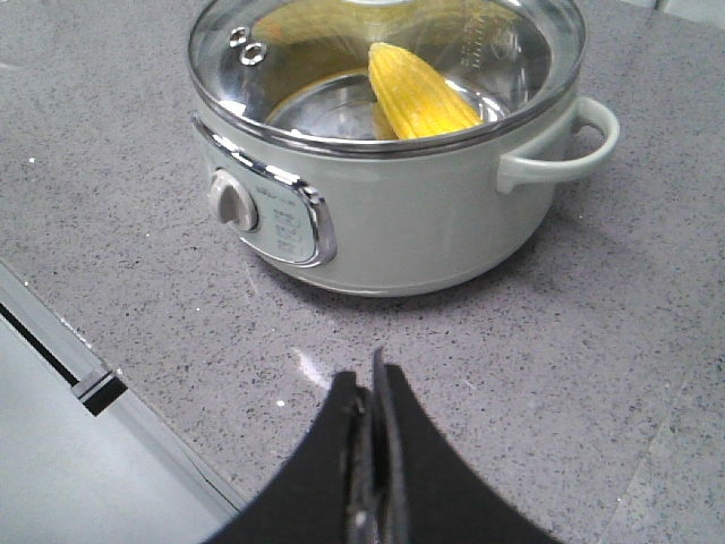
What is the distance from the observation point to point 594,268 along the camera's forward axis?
38.8 centimetres

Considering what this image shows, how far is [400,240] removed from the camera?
0.311 metres

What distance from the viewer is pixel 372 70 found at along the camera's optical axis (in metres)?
0.419

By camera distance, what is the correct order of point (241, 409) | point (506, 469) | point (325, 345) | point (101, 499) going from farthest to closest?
point (101, 499) → point (325, 345) → point (241, 409) → point (506, 469)

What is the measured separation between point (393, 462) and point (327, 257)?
0.245m

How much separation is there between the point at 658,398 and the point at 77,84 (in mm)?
585

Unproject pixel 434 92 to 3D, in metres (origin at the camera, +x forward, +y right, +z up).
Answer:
(0.372, 0.050, 0.111)

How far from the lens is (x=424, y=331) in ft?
1.187

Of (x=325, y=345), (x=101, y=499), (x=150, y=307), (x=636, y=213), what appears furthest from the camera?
(x=101, y=499)

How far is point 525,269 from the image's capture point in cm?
39.1

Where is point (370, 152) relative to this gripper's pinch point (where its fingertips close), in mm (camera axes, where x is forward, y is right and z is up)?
(152, 3, 83)

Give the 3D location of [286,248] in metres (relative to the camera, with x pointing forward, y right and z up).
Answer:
(0.329, -0.043, 0.006)

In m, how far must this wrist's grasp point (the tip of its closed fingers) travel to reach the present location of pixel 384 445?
0.026

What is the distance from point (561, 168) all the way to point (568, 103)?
0.048m

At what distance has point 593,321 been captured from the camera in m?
0.361

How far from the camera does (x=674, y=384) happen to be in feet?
1.081

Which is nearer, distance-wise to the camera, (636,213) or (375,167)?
(375,167)

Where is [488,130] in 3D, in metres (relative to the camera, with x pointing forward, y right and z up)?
(0.273, 0.063, 0.062)

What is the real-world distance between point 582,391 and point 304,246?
0.184m

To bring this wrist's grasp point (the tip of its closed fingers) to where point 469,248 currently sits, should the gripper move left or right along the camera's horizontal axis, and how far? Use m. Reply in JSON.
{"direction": "right", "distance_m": 0.062}

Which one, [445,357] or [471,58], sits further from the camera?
[471,58]

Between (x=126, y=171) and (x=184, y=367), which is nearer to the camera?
(x=184, y=367)

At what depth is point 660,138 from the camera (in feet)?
1.553

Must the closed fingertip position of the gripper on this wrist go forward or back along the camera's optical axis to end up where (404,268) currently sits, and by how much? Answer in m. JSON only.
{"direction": "forward", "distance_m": 0.212}

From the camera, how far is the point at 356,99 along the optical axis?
456 millimetres

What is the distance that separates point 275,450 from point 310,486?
0.851 ft

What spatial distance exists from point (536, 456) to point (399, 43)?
309 millimetres
